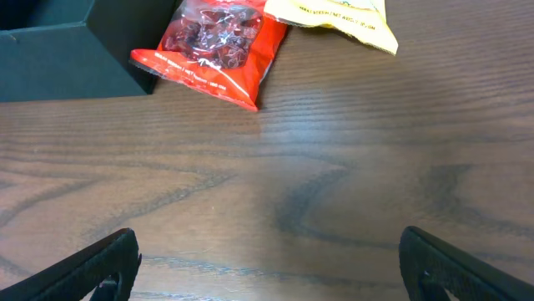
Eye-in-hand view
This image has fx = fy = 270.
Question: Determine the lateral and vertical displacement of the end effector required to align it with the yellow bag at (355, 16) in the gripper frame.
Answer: right: 2.7 inches, up: 3.1 inches

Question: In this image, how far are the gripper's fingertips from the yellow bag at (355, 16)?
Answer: 7.6 inches

